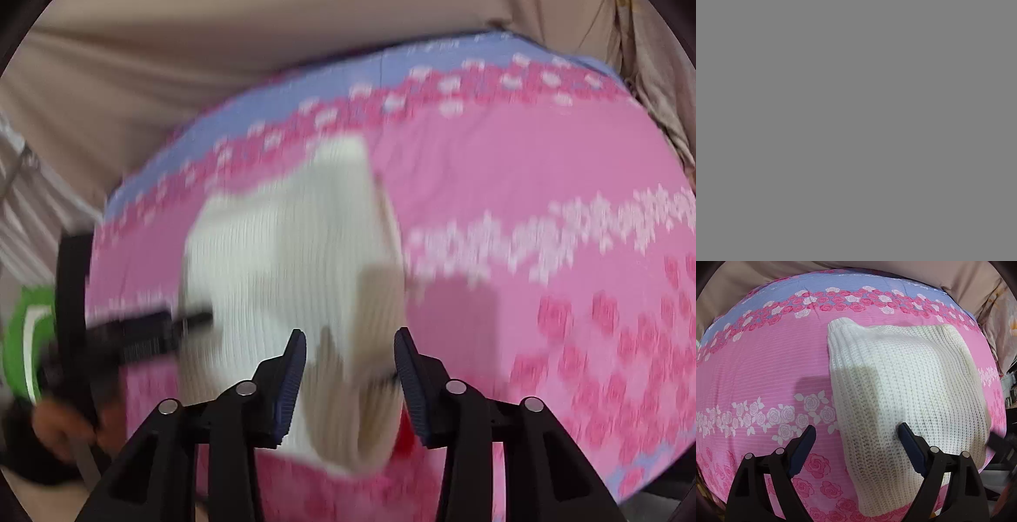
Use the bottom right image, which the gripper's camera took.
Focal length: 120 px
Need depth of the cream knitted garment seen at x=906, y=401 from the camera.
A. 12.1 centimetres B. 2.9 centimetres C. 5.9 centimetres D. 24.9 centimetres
A
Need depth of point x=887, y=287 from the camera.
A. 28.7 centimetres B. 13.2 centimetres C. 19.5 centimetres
A
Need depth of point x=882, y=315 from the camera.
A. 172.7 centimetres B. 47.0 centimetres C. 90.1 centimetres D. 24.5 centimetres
D
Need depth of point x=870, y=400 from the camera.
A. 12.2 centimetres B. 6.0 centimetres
A
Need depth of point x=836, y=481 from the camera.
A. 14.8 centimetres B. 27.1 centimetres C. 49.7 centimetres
A
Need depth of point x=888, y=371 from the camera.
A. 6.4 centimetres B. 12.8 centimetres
B
